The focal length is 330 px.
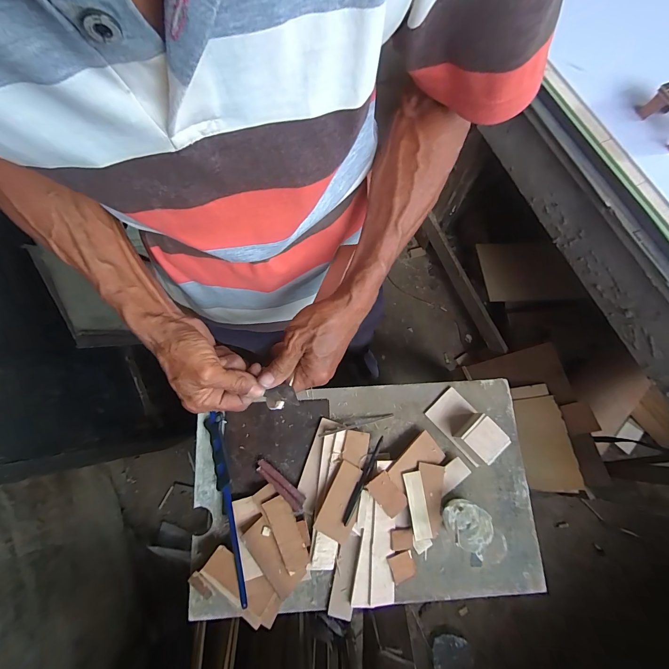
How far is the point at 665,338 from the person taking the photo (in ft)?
1.907

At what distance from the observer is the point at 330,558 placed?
521 mm

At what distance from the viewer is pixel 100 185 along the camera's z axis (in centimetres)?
20.9

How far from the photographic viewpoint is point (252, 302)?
40.7 cm

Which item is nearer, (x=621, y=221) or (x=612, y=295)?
(x=621, y=221)

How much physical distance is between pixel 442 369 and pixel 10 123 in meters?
1.182

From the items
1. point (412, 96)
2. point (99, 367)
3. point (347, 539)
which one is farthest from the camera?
point (99, 367)

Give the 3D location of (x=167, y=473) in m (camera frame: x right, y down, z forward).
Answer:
(-0.548, 0.457, 1.069)

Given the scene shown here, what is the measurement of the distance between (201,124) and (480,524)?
2.064 feet

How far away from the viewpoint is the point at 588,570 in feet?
3.393

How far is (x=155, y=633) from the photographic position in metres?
0.898

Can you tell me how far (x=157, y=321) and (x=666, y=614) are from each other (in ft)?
5.080

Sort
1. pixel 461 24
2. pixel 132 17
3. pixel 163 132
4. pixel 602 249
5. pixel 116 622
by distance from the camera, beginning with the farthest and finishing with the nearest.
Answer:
pixel 116 622
pixel 602 249
pixel 461 24
pixel 163 132
pixel 132 17

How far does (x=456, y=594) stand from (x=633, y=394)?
1035 mm

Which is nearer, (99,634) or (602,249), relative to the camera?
(602,249)

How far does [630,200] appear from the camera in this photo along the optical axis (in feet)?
1.785

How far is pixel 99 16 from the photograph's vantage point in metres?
0.119

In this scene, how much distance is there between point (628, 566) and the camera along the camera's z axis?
102.5 centimetres

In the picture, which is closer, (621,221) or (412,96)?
(412,96)

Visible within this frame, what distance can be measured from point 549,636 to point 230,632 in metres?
0.922

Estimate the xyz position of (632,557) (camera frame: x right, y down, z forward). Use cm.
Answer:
(94.7, 70.8, 103.3)

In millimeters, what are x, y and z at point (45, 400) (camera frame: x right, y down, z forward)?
(-495, 113, 557)

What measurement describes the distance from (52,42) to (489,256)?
3.803 ft
